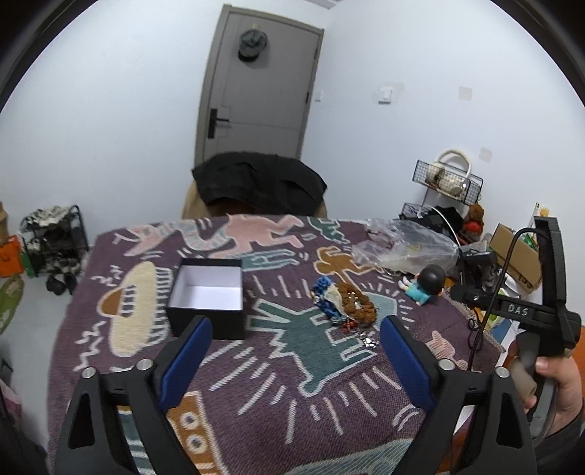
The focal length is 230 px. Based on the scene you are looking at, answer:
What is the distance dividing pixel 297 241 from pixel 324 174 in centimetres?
116.0

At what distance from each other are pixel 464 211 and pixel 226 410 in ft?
3.255

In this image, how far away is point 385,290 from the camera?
0.450 m

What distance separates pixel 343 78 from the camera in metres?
1.193

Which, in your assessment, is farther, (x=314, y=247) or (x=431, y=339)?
(x=314, y=247)

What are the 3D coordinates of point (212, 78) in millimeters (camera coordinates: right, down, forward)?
(-587, -1264, 1165)

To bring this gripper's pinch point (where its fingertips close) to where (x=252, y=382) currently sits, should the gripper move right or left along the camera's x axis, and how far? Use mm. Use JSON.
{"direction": "left", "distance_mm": 51}

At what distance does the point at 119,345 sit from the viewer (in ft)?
0.740

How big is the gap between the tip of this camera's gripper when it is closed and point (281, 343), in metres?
0.194

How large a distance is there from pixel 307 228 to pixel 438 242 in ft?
1.164

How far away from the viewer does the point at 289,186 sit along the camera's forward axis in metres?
0.768

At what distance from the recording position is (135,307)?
29.2 cm

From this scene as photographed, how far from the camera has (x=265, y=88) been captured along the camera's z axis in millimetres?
1384

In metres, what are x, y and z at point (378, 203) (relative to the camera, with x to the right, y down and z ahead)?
(0.467, -0.282, 1.163)

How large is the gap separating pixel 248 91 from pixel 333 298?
5.535 ft

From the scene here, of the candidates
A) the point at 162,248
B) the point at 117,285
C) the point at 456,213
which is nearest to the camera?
the point at 117,285

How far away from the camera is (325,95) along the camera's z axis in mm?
1409

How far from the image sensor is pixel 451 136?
27.38 inches

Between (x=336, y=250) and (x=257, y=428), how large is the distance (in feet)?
1.468

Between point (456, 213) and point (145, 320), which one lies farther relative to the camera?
point (456, 213)

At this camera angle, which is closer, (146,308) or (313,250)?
(146,308)

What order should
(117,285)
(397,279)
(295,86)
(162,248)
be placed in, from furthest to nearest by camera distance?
(295,86)
(397,279)
(162,248)
(117,285)

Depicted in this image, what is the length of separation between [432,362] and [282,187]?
29.60 inches

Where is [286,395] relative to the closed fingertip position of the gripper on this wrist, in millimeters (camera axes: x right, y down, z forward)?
(-9, 134, 100)

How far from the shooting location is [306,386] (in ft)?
0.809

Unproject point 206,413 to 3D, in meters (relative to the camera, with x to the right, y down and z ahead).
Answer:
(-0.097, 0.177, 0.189)

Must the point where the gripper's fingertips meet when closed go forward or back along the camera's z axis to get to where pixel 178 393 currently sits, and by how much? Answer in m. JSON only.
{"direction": "back", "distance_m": 0.063}
